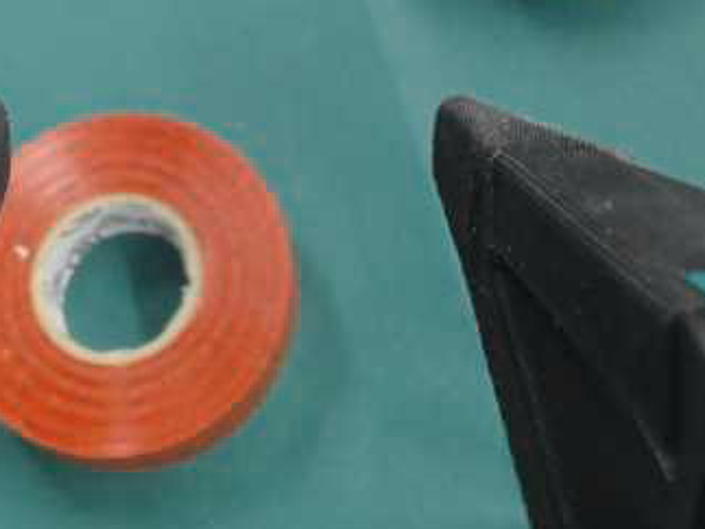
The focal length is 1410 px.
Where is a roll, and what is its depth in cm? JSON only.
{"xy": [156, 383], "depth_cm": 28.6}
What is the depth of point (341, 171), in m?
0.320
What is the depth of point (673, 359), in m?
0.095
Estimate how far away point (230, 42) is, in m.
0.338
